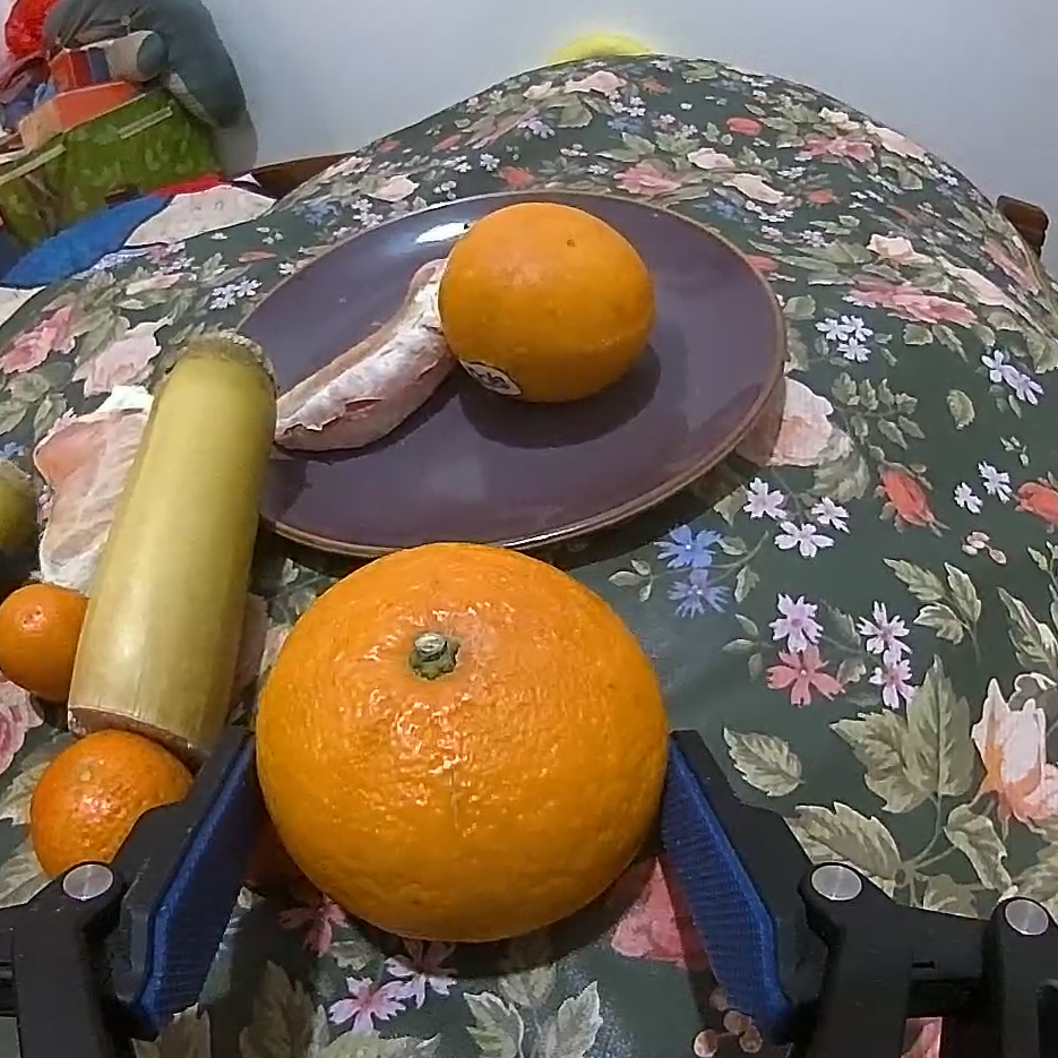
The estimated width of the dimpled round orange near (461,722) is 2.4 in.
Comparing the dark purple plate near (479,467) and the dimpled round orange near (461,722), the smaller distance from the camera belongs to the dimpled round orange.
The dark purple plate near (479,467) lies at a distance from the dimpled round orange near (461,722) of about 4.7 in.
